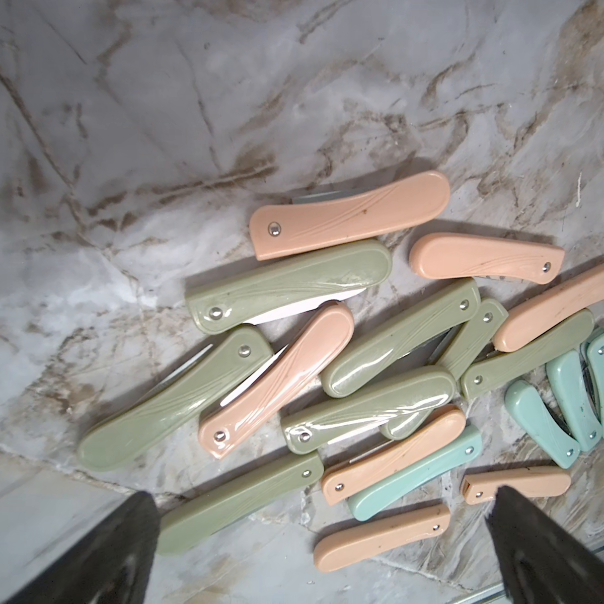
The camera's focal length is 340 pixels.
### Longest visible extent of the sage green knife at pixel (285,288)?
about 9.6 cm

### open gripper how much for the sage green knife at pixel (285,288)?
about 2.6 cm

### Which has the larger depth value, the mint teal knife at pixel (456,454) or the sage green knife at pixel (285,288)?
the mint teal knife

